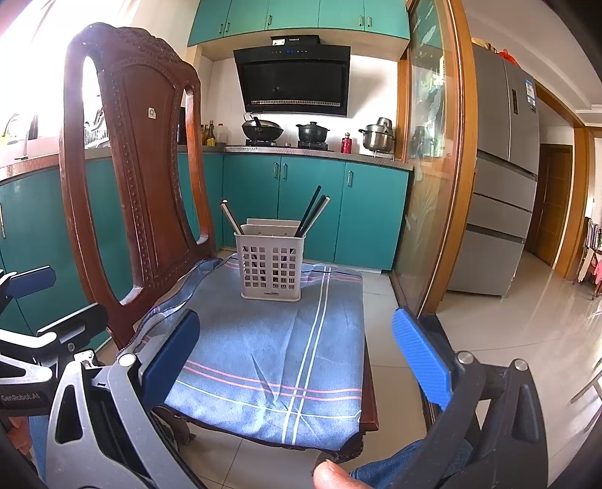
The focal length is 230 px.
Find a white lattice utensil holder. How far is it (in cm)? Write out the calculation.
Pixel: (270, 257)
Endpoints: (266, 299), (270, 219)
Size in the image = √((270 − 266)² + (299 − 219)²) = 80 px
True size ≈ 17.9 cm
Depth = focal length × true size / size in the image = 230 × 17.9 / 80 = 51.5 cm
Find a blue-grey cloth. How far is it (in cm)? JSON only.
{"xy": [270, 371], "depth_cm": 32.0}
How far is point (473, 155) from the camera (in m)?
0.78
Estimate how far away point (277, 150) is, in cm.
140.7
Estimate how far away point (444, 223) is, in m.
0.81
